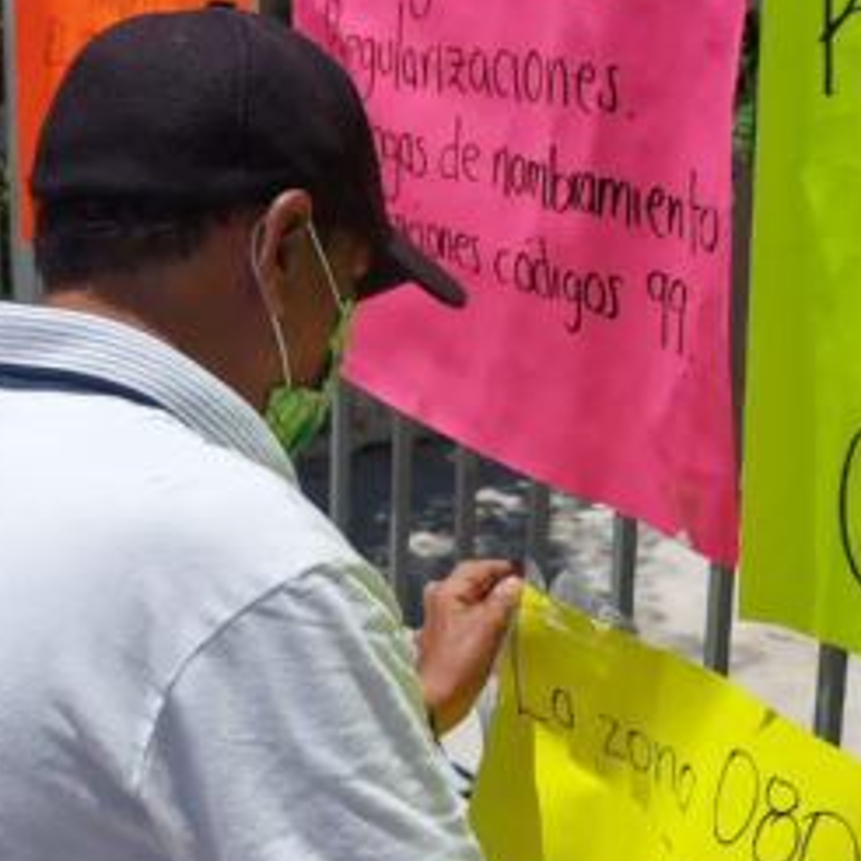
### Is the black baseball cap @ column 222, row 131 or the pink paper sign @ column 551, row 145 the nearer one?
The black baseball cap is nearer the lens.

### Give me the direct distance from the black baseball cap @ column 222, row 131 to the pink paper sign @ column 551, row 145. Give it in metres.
Close to 0.40 meters.

